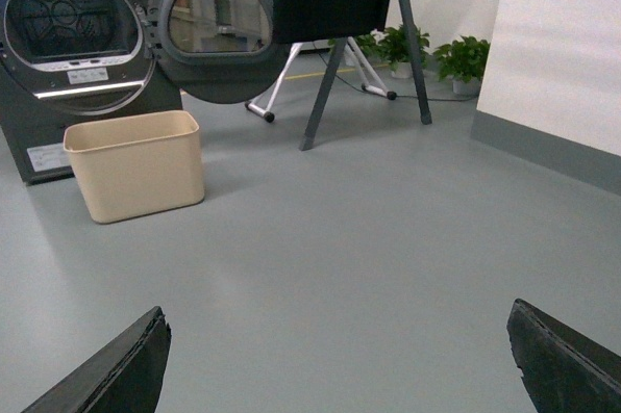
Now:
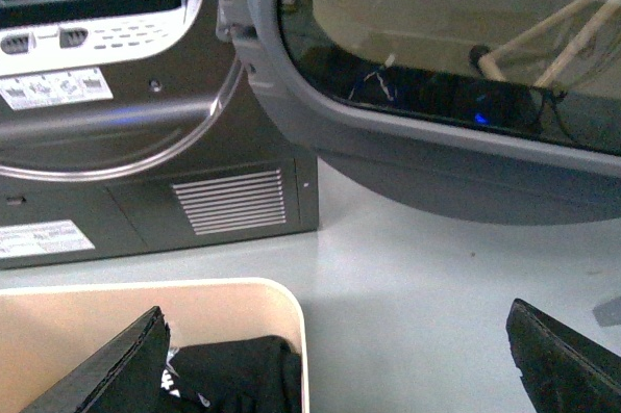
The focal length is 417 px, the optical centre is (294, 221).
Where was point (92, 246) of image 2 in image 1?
hidden
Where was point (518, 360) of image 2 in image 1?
on the gripper
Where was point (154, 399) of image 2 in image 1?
on the gripper
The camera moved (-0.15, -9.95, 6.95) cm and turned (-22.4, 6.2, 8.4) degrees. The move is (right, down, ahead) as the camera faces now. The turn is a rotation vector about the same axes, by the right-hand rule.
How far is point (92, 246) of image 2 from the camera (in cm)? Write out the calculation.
Same point in image 1: hidden, so can't triangulate
Estimated depth: about 69.4 cm
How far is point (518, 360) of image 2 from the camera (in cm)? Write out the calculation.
Same point in image 1: it moves with the camera, so can't triangulate
Estimated depth: about 9.5 cm
